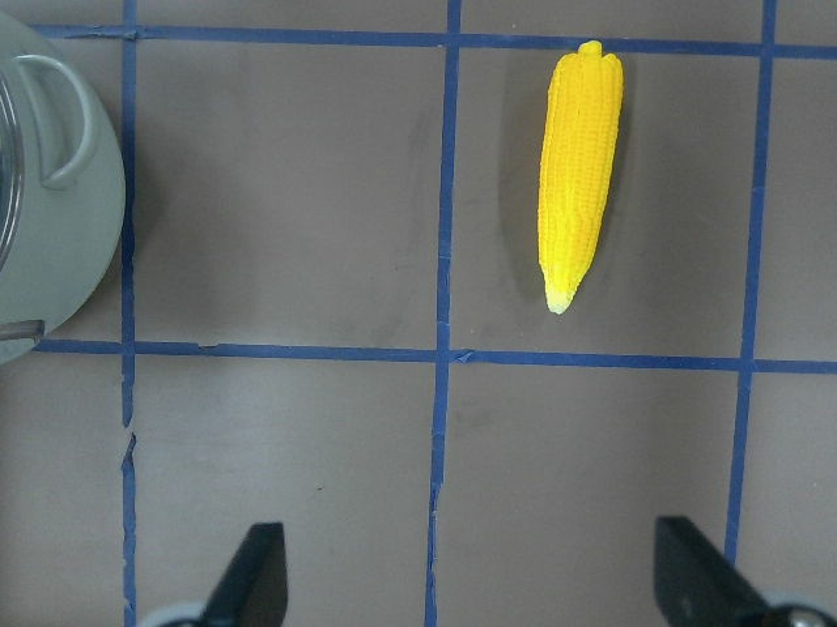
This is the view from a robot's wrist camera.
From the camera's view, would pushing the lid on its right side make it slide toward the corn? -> no
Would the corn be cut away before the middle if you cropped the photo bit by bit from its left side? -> no
